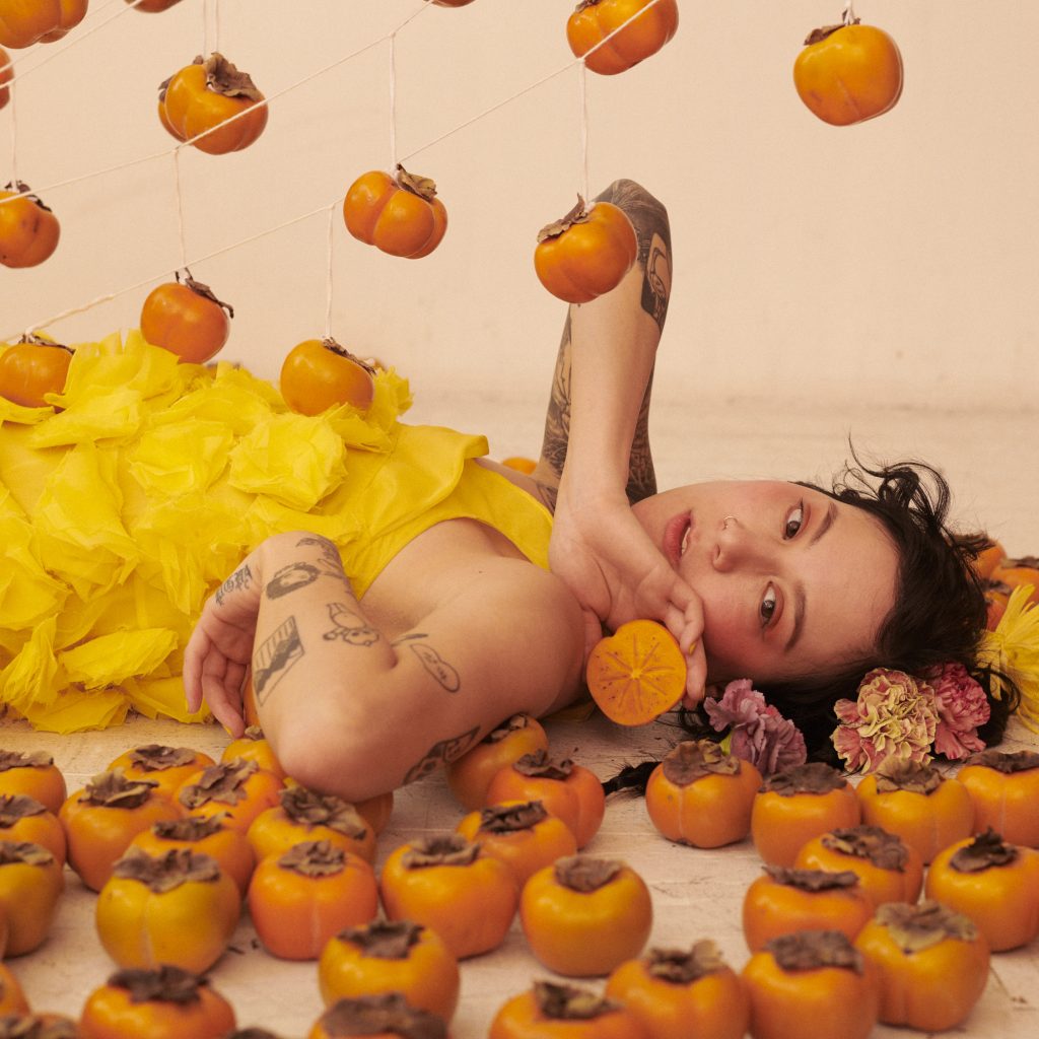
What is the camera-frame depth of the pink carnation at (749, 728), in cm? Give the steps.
Edges: (724, 687), (803, 764)
Real size parallel to the image plane ≈ 12.7 cm
Size in pixels = √((803 - 724)² + (764 - 687)²) = 110 px
Focal length ≈ 1380 px
Depth = focal length · real size / size in pixels = 1380 · 12.7 / 110 = 159.3 cm
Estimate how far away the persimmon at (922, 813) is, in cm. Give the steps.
Edges: (870, 773), (966, 838)
Real size parallel to the image plane ≈ 11.3 cm
Size in pixels = √((966 - 870)² + (838 - 773)²) = 116 px
Depth = focal length · real size / size in pixels = 1380 · 11.3 / 116 = 134.4 cm
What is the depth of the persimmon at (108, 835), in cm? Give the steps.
Edges: (70, 867), (155, 783)
Real size parallel to the image plane ≈ 10.8 cm
Size in pixels = √((155 - 70)² + (867 - 783)²) = 120 px
Depth = focal length · real size / size in pixels = 1380 · 10.8 / 120 = 124.2 cm
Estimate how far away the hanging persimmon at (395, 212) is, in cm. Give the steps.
Edges: (342, 212), (447, 213)
Real size parallel to the image plane ≈ 10.5 cm
Size in pixels = √((447 - 342)² + (213 - 212)²) = 105 px
Depth = focal length · real size / size in pixels = 1380 · 10.5 / 105 = 138.0 cm
